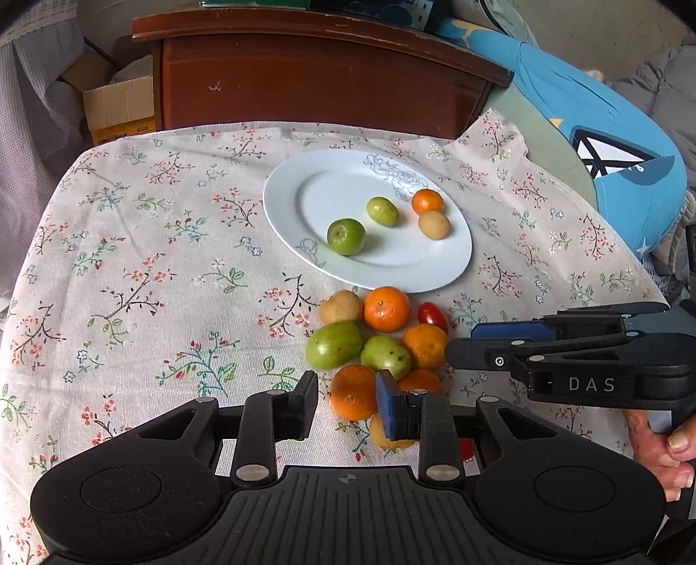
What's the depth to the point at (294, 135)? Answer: I'd estimate 359 millimetres.
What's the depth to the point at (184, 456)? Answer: I'd estimate 60 millimetres.
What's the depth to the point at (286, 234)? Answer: I'd estimate 245 millimetres.
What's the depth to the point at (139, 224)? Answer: I'd estimate 237 millimetres.
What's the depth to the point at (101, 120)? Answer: I'd estimate 325 millimetres.
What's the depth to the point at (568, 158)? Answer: I'd estimate 310 millimetres.
